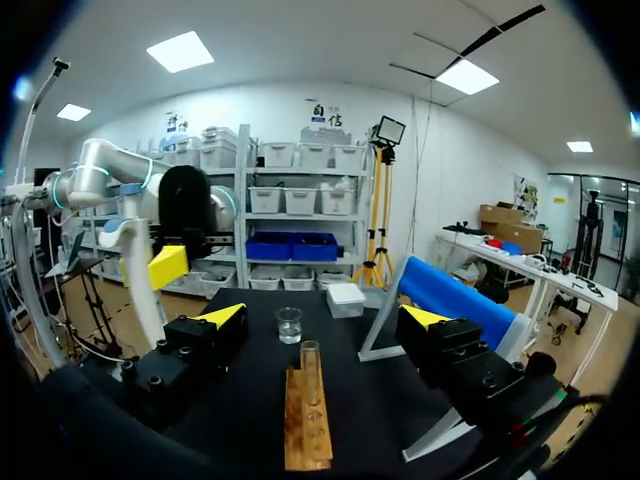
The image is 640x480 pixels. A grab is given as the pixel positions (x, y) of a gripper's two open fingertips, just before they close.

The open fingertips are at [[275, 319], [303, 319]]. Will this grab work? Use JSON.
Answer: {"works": true}

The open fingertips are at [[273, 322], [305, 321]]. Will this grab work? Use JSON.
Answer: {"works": true}

